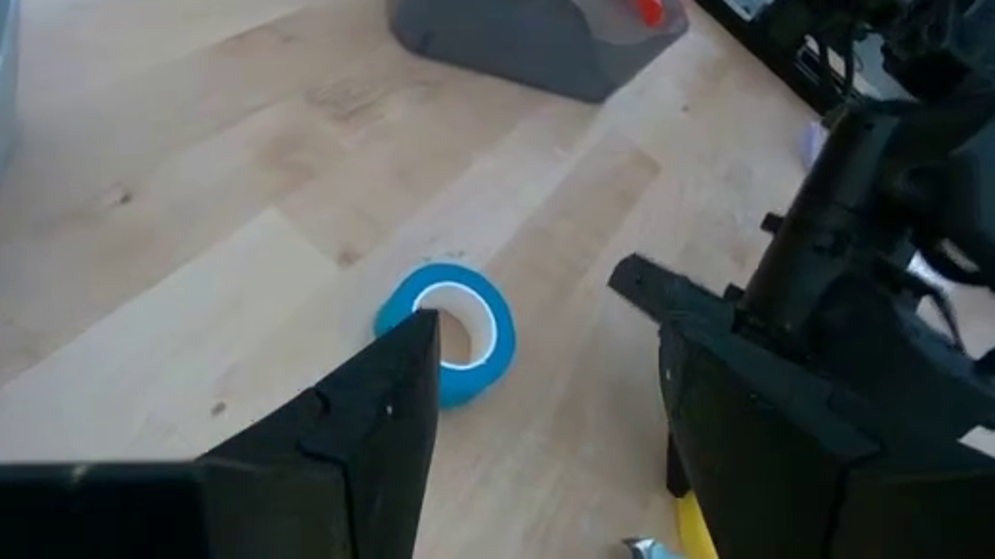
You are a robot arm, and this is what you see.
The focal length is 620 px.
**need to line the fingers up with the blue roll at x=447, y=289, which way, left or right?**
Left.

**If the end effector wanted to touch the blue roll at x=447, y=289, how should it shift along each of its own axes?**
Left: 3.0 cm, down: 7.3 cm, forward: 16.6 cm.

